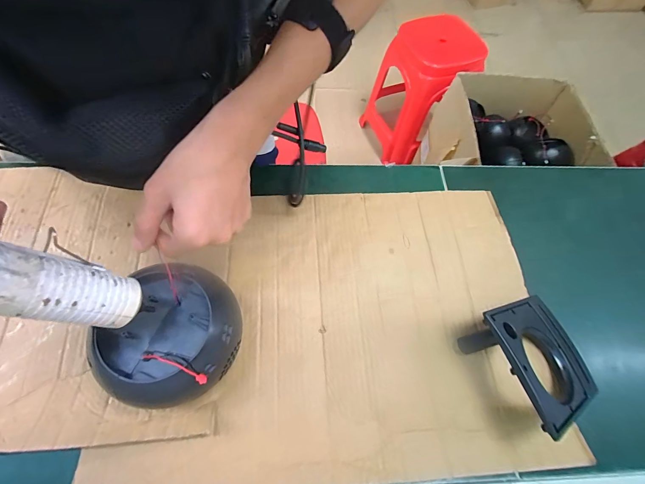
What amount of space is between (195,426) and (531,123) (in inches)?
50.84

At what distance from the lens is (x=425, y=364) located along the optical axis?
365 millimetres

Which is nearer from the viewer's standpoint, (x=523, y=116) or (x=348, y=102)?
(x=523, y=116)

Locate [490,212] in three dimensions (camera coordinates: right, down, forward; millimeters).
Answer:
(240, -42, 454)

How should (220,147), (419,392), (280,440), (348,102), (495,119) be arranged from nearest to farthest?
(220,147) < (280,440) < (419,392) < (495,119) < (348,102)

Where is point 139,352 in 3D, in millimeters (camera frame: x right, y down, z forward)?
(-162, 97, 279)

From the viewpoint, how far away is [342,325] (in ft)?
1.225

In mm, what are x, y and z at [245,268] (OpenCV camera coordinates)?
(-98, 33, 399)

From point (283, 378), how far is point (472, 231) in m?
0.313

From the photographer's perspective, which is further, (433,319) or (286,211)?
(286,211)

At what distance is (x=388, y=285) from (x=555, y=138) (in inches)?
38.72

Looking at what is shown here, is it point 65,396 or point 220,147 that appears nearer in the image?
point 220,147

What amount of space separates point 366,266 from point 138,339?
258mm

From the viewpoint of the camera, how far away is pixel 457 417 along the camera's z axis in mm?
340

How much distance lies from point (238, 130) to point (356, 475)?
0.334 meters

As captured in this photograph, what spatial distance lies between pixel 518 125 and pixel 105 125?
1.238 m

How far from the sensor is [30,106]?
24.2cm

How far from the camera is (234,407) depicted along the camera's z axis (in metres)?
0.331

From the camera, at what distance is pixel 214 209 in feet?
0.828

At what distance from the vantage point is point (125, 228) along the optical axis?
1.322ft

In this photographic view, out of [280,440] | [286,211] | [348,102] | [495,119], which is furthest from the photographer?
[348,102]

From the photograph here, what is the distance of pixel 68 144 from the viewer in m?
0.258

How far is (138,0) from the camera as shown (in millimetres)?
246
